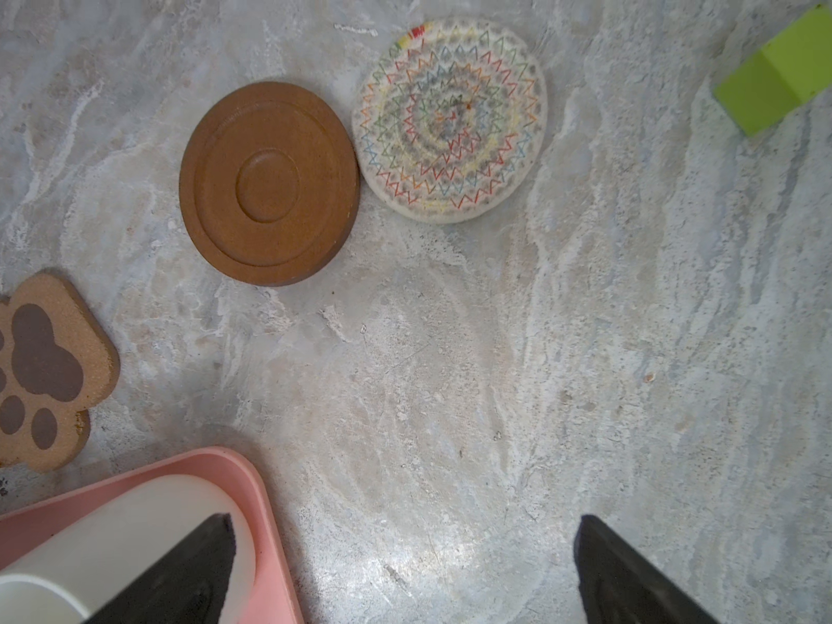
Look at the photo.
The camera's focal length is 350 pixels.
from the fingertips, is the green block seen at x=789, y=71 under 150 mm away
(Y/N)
N.

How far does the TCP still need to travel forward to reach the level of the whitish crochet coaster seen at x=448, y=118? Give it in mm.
Something like 168 mm.

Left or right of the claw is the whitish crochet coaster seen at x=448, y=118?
The whitish crochet coaster seen at x=448, y=118? right.

